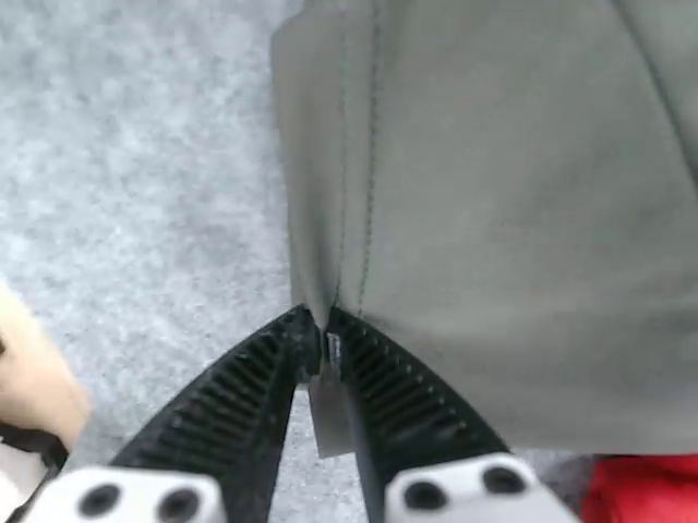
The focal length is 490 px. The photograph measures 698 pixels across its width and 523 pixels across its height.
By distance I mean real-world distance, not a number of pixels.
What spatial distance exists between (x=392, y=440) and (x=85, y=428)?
143mm

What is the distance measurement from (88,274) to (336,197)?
8.1cm

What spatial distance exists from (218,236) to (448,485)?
0.306ft

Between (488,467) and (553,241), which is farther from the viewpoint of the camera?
(553,241)

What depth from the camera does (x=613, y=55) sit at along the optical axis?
11.0cm

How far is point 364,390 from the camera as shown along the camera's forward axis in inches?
4.05

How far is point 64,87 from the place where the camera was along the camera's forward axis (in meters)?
0.13

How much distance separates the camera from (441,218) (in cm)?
13.1

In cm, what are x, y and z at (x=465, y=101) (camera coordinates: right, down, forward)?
(2.9, -3.7, 11.8)

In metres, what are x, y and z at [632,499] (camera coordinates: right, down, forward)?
(0.079, 0.066, 0.134)

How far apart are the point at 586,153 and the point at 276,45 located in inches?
3.09

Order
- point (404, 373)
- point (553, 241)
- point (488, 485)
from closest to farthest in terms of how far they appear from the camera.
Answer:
point (488, 485), point (404, 373), point (553, 241)

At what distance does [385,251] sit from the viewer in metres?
0.14

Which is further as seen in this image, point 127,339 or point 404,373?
point 127,339

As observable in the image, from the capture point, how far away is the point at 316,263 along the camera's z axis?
0.14 metres

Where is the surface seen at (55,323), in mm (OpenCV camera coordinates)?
(-94, 22, 162)

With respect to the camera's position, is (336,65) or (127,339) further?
(127,339)

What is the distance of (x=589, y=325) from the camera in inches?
5.34

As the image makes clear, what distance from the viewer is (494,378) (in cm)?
14.5

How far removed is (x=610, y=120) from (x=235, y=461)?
0.360 feet

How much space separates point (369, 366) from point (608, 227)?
7.2 centimetres

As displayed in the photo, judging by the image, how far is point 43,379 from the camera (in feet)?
0.57

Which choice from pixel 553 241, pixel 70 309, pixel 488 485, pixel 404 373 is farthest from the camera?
pixel 70 309
